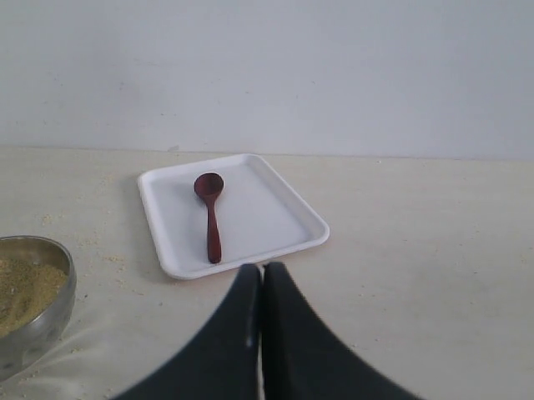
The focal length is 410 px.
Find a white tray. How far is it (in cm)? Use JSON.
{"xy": [270, 213], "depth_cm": 53.4}
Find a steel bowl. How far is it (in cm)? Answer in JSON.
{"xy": [47, 326], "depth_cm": 30.5}
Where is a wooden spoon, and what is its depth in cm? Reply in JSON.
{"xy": [210, 217], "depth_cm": 51.2}
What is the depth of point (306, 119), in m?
0.663
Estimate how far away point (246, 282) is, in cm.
10.1
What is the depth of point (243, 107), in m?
0.662
